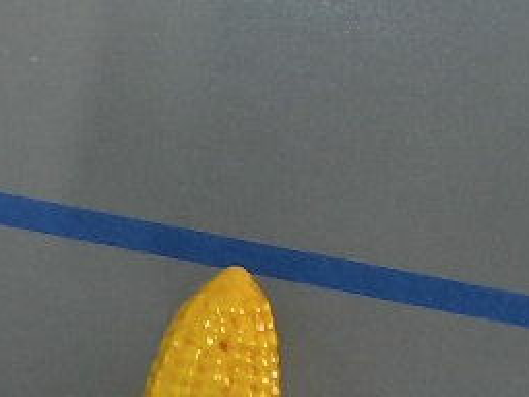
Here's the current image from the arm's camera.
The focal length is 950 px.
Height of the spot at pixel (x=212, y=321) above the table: 3cm.
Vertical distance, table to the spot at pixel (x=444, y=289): 0cm.
